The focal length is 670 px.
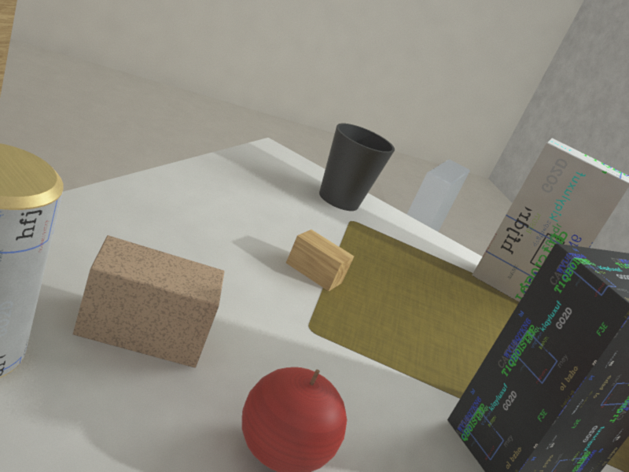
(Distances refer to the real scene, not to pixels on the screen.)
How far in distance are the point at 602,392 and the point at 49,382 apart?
0.34 metres

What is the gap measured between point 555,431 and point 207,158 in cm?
48.6

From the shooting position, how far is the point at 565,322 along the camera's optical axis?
0.43 metres

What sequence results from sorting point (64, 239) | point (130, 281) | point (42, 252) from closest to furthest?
1. point (42, 252)
2. point (130, 281)
3. point (64, 239)

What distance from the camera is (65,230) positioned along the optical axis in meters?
0.54

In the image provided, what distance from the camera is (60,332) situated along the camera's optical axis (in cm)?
43.7

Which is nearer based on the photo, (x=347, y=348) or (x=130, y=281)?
(x=130, y=281)

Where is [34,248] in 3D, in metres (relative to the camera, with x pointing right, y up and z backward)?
(-0.145, -0.006, -0.348)

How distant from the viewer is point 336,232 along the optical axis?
28.67 inches

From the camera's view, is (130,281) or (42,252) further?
(130,281)

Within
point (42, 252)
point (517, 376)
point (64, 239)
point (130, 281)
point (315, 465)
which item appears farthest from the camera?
point (64, 239)

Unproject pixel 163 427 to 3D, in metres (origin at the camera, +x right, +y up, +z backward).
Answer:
(-0.090, -0.114, -0.400)

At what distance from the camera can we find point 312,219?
28.86 inches

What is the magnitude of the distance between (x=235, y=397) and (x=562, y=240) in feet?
1.38

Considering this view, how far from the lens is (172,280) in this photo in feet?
1.43

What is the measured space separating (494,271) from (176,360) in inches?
16.53

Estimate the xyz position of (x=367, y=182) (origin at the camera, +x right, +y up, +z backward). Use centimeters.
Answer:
(6.1, 6.2, -77.2)

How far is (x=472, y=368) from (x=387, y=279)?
0.13 m

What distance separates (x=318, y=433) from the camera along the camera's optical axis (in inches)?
14.80

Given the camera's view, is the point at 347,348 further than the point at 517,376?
Yes

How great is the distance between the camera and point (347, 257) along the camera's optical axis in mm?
613

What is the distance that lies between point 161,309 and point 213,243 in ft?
0.60

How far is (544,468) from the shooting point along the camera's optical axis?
462 mm
